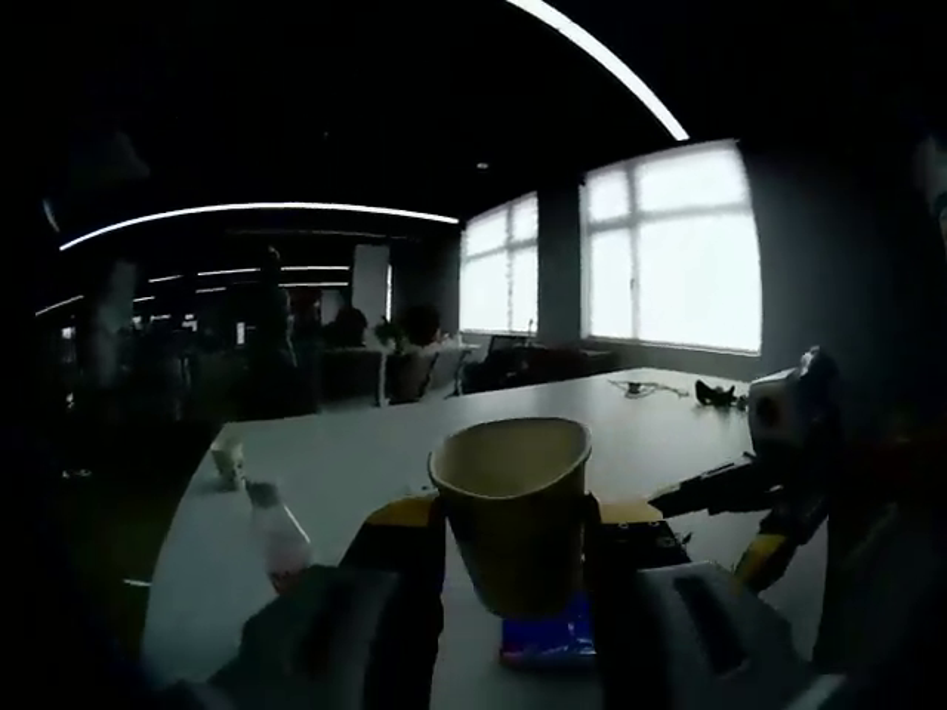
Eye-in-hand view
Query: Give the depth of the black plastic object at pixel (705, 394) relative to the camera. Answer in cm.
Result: 104.7 centimeters
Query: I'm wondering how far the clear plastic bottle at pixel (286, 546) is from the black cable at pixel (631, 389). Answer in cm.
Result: 133.7 centimeters
